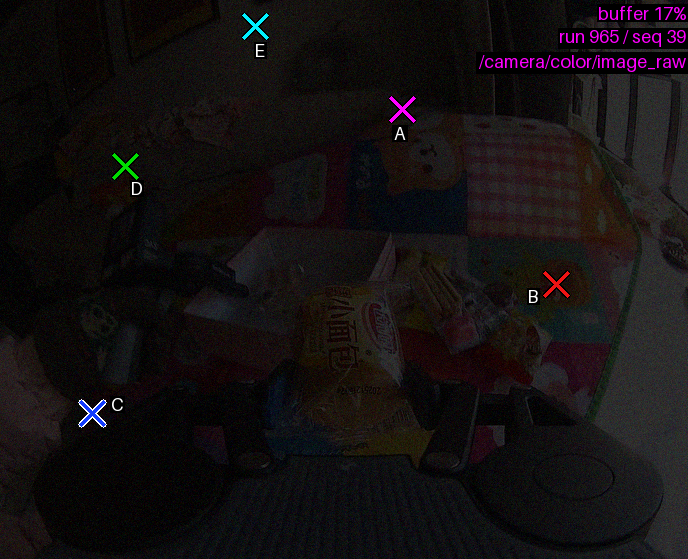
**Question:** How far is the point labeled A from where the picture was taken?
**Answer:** The depth is 92.4 cm.

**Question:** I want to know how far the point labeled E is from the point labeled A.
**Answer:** About 84.0 cm.

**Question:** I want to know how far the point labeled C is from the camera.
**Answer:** 29.4 cm.

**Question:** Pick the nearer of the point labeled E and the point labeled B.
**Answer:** The point labeled B is the nearer one.

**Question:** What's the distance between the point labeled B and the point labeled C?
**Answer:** About 64.7 cm.

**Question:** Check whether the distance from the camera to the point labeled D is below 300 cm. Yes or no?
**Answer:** Yes.

